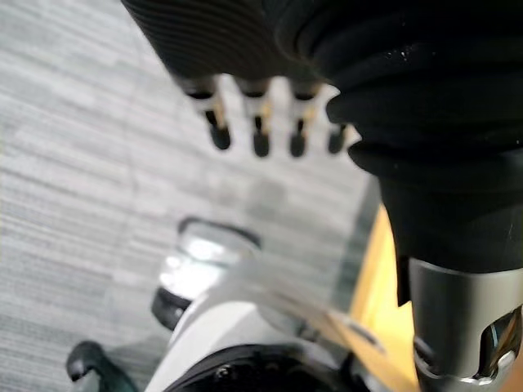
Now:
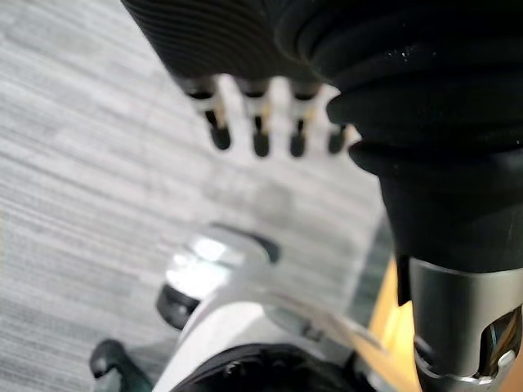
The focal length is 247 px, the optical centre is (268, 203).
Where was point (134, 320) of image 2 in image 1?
[111, 320]
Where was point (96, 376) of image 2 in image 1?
[74, 379]
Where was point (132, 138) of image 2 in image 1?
[98, 132]
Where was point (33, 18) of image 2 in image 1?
out of view
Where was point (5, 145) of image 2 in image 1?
out of view
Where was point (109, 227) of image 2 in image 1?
[78, 226]
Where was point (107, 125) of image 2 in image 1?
[69, 119]
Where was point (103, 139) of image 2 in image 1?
[66, 134]
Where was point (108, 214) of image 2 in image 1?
[76, 212]
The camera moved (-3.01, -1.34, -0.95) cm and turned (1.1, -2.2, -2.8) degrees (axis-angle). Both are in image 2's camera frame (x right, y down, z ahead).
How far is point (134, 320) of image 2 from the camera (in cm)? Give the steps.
Same point in image 1: (111, 320)
Lens distortion: small
With the camera's turn undone = (111, 320) rotated by (-1.1, 2.2, 2.8) degrees = (117, 315)
Parallax in x = 117 - 134 = -17 px
Pixels from centre = 117 - 268 = -151 px
Depth = (focal length * move right - pixels from centre * move ahead) / parallax = (247 * (-3.01) - (-151) * (-0.95)) / (-17) = (-743.47 - 143.45) / (-17) = -886.92 / (-17) = 52.2 cm
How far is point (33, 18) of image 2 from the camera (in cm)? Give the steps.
Same point in image 1: out of view, so can't triangulate
Depth by eye ≈ 49.2 cm
